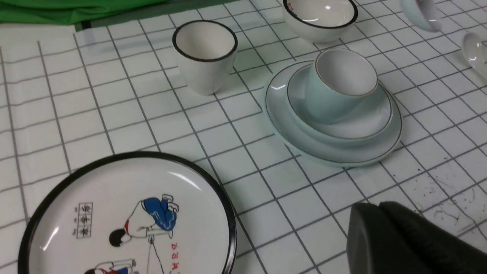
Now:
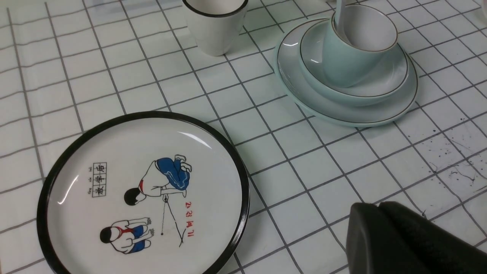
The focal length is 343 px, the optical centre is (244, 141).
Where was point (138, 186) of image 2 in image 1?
[124, 227]
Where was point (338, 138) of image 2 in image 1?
[325, 177]
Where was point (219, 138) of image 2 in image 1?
[207, 177]
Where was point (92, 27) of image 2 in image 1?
[83, 66]
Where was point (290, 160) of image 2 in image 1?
[278, 199]
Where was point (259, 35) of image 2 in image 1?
[248, 75]
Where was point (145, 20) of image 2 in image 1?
[137, 59]
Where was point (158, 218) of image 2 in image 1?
[143, 260]
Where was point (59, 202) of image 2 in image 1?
[42, 247]
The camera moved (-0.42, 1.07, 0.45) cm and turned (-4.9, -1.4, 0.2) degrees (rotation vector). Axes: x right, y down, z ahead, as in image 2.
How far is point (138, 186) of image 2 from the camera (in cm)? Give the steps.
In image 1: (124, 227)
Lens distortion: small
With the camera's turn undone = (124, 227) rotated by (4.9, 1.4, -0.2) degrees = (136, 196)
Parallax in y = 196 - 186 = 10 px
Pixels from centre = 196 - 141 = 55 px
Depth = (focal length · move down - pixels from centre · move ahead) / parallax = (343 · 1.07 - 55 · 0.45) / 10 = (367.01 - 24.75) / 10 = 342.26 / 10 = 34.2 cm
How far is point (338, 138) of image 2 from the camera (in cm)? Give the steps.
In image 1: (325, 177)
Lens distortion: small
With the camera's turn undone = (325, 177) rotated by (4.9, 1.4, -0.2) degrees = (334, 147)
Parallax in y = 147 - 138 = 9 px, too small to triangulate
Estimated depth ≈ 39.5 cm
